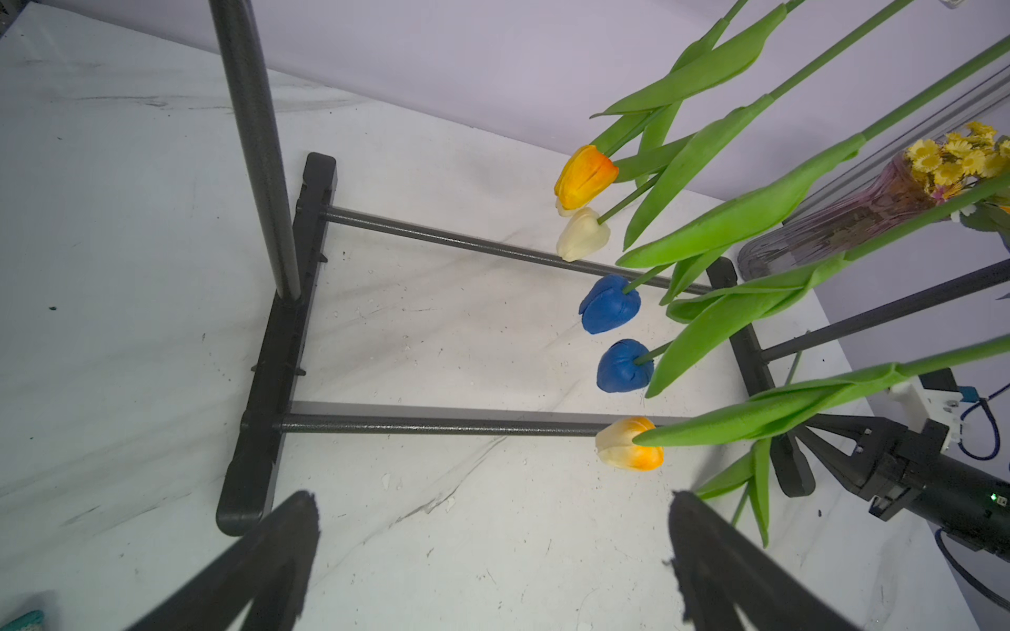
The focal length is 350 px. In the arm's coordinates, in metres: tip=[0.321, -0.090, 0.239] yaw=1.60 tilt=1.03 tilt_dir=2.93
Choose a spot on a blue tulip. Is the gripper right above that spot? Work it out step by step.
Blue tulip: at (612, 312)
Going straight down, the gripper lands at: (393, 523)
Error right in the image ~ 0.122 m
Error up in the image ~ 0.124 m
Image right, in the arm's axes = (cos(yaw), sin(yaw)) = (cos(1.60), sin(1.60)) = (-0.029, 1.000)
Image up, in the arm's axes = (-sin(yaw), cos(yaw)) = (-1.000, -0.029)
Move = error right * image right + error up * image up = 0.122 * (-0.029, 1.000) + 0.124 * (-1.000, -0.029) = (-0.128, 0.118) m
Target = tip + move = (0.321, -0.090) + (-0.128, 0.118) = (0.193, 0.028) m
Length of the move = sqrt((-0.128)**2 + 0.118**2) = 0.174 m
Lined up (within 0.02 m)? 0.174 >= 0.02, so no
